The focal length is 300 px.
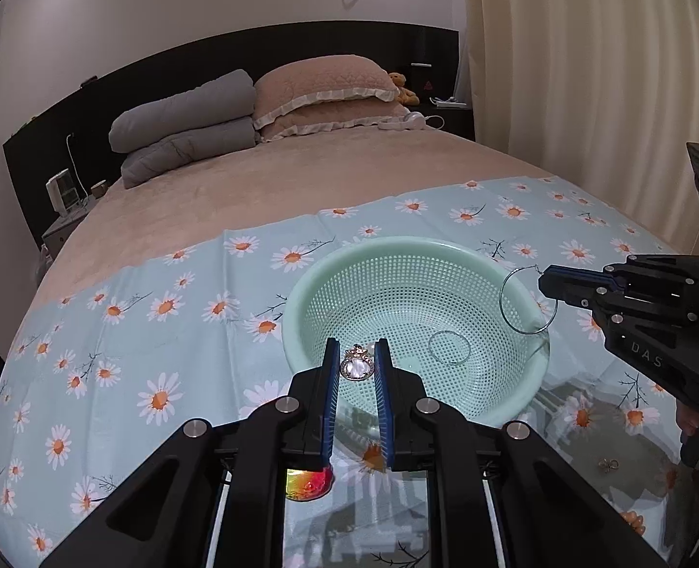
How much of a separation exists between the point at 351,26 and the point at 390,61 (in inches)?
12.51

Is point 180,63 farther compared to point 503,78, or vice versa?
point 503,78

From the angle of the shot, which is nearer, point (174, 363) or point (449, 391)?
point (449, 391)

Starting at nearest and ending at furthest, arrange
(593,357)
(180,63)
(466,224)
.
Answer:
(593,357) → (466,224) → (180,63)

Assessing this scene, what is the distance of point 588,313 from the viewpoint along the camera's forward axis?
0.285 m

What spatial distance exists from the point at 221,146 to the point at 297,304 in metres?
1.053

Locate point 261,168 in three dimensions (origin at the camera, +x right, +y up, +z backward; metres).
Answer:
(-0.251, 0.326, -0.783)

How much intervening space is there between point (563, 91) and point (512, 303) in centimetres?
128.7

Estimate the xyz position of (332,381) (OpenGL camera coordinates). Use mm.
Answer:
(-5, -31, -90)

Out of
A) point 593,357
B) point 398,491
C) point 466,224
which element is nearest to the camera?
point 398,491

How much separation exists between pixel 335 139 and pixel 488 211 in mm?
704

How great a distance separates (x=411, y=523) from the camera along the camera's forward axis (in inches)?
6.35

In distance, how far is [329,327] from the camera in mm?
284

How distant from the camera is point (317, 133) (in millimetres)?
1119

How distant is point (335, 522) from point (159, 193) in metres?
0.942

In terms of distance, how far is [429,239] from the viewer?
0.293 meters

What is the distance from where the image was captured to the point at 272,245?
0.440 meters

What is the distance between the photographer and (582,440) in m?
0.182

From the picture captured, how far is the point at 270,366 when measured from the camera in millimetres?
272

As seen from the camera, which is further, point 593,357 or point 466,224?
point 466,224

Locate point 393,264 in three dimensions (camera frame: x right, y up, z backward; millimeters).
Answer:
(45, 20, -304)

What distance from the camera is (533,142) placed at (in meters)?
1.141

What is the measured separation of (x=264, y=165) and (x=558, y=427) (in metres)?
0.881
